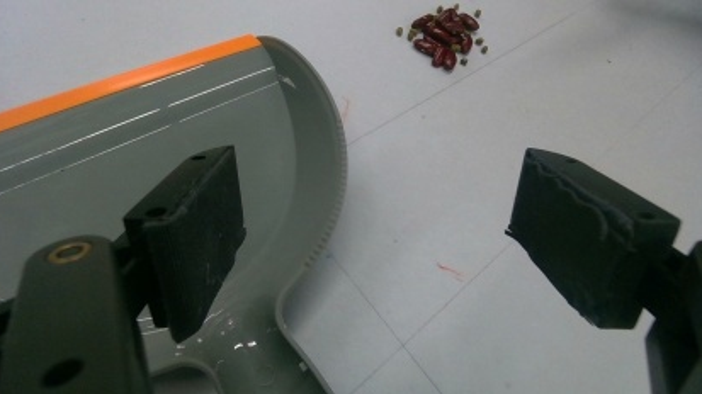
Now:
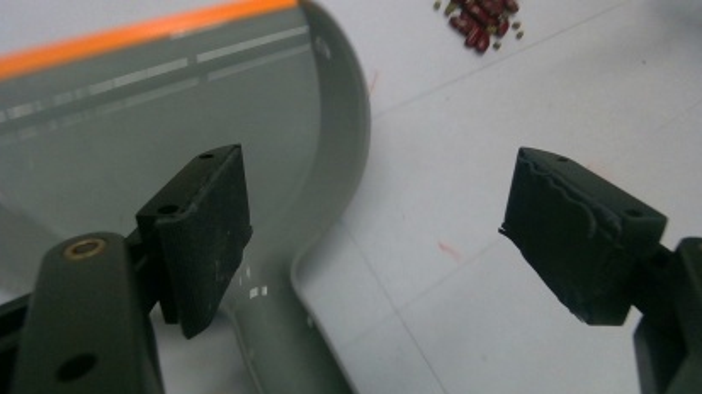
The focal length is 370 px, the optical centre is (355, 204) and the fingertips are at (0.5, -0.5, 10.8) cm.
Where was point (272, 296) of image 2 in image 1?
[259, 345]
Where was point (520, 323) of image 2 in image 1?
[540, 340]
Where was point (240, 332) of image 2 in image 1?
[225, 392]
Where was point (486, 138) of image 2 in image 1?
[469, 150]
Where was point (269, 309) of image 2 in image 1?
[257, 360]
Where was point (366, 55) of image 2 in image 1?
[334, 85]
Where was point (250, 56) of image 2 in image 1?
[220, 98]
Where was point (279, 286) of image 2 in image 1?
[266, 330]
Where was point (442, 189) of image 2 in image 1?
[433, 207]
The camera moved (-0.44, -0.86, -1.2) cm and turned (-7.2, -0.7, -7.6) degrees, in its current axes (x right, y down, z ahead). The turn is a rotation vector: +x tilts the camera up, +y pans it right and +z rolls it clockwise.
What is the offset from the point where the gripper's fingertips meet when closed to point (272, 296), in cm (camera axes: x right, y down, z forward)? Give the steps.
Match in image 1: (259, 345)
Lens distortion: small
Corrected for the turn = (259, 345) rotated by (7.2, 0.7, 7.6) degrees = (253, 281)
Parallax in x = 253 - 272 = -19 px
Pixels from centre = 253 - 355 = -102 px
Depth = (focal length · move right - pixels from centre · move ahead) / parallax = (370 · (-0.44) - (-102) · (-1.2)) / (-19) = (-162.8 - 122.4) / (-19) = -285.2 / (-19) = 15.0 cm
Right of the camera = (x - centre x) · depth / focal length = (272 - 355) · 15.0 / 370 = -3.4 cm
Down from the camera = (y - centre y) · depth / focal length = (296 - 204) · 15.0 / 370 = 3.7 cm
From the fingertips = (right, down, depth) - fingertips = (-3.4, 3.7, 15.0) - (0.5, -0.5, 10.8) = (-3.9, 4.2, 4.2) cm
Between the fingers? no
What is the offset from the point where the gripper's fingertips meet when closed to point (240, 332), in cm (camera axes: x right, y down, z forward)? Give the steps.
Match in image 1: (225, 392)
Lens distortion: small
Corrected for the turn = (225, 392) rotated by (7.2, 0.7, 7.6) degrees = (217, 319)
Parallax in x = 217 - 240 = -23 px
Pixels from centre = 217 - 355 = -138 px
Depth = (focal length · move right - pixels from centre · move ahead) / parallax = (370 · (-0.44) - (-138) · (-1.2)) / (-23) = (-162.8 - 165.6) / (-23) = -328.4 / (-23) = 14.3 cm
Right of the camera = (x - centre x) · depth / focal length = (240 - 355) · 14.3 / 370 = -4.4 cm
Down from the camera = (y - centre y) · depth / focal length = (332 - 204) · 14.3 / 370 = 4.9 cm
From the fingertips = (right, down, depth) - fingertips = (-4.4, 4.9, 14.3) - (0.5, -0.5, 10.8) = (-4.9, 5.4, 3.5) cm
Between the fingers? no
